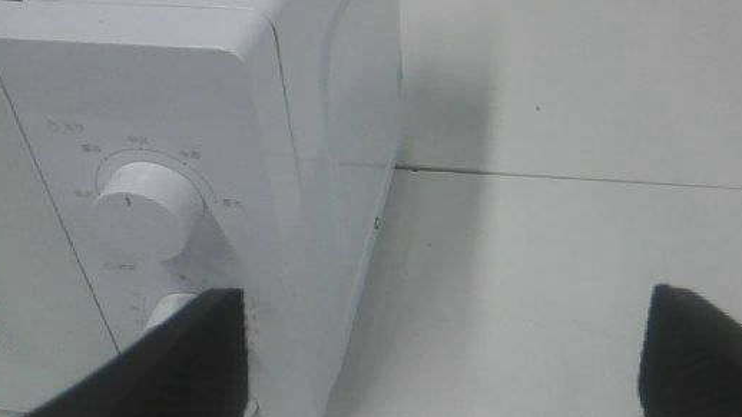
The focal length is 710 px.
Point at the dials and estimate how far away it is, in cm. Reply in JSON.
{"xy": [149, 208], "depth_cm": 26.6}
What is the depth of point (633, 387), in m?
0.426
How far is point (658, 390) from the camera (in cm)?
11.4
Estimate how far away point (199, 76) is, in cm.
24.9
